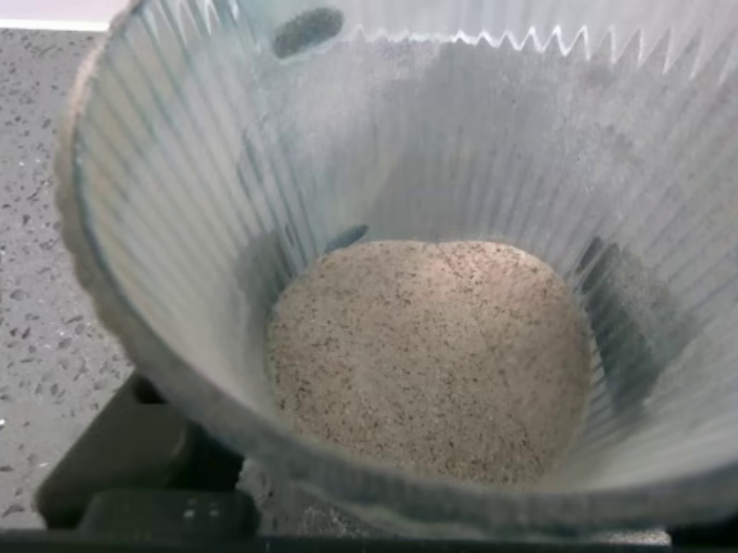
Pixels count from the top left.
Q: Now find how far pixel [89, 303] is from pixel [59, 109]. Report lengths in mm.
A: 105
Q: How much distance separates the camera from the ribbed cup at [474, 245], in mm?
A: 163
Q: Please determine how far apart pixel [163, 512] and the ribbed cup at [474, 245] are. Report lengths in mm.
A: 124
Q: Tell me how far into the scene pixel [59, 109] sits, measured from the camera. Report lengths in mm.
A: 217
Q: Estimate depth: pixel [13, 119]. Report lengths in mm.
A: 214
Q: Say how far pixel [432, 203] is from pixel [17, 29]. Report lengths in mm.
A: 235
Q: What's the distance from my viewpoint to pixel [432, 203], in mm?
A: 159
Q: What's the distance to pixel [17, 29] from the camera position, in mm?
A: 249
